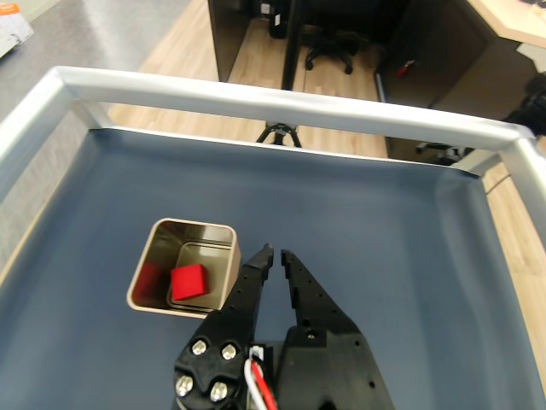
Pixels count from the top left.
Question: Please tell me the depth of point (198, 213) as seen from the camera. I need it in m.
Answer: Point (198, 213) sits about 0.270m away.

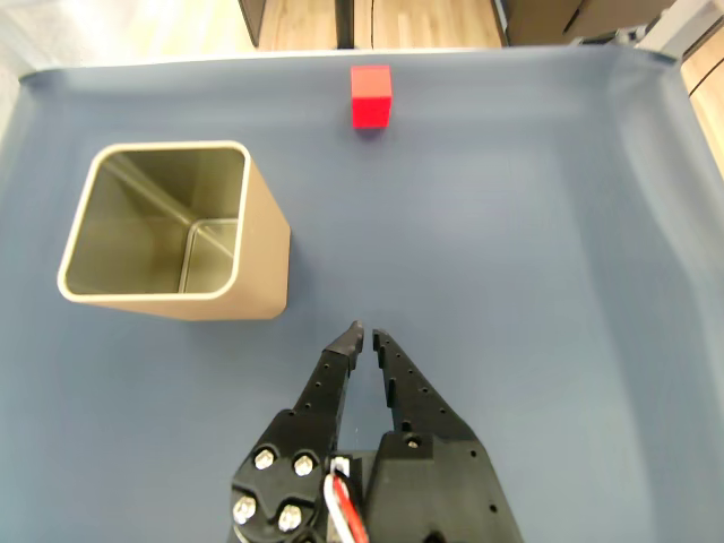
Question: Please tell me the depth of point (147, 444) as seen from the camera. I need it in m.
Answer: Point (147, 444) sits about 0.166m away.

